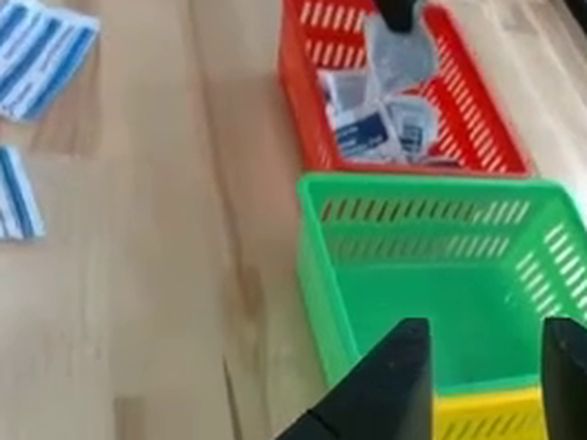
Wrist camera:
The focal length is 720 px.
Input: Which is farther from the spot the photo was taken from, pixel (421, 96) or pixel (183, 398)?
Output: pixel (421, 96)
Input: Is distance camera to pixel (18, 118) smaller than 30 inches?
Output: yes
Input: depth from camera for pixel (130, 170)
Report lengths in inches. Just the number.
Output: 14.8
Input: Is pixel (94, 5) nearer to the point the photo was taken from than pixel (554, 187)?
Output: no
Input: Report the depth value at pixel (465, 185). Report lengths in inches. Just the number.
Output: 13.6
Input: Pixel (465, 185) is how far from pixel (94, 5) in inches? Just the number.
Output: 9.7
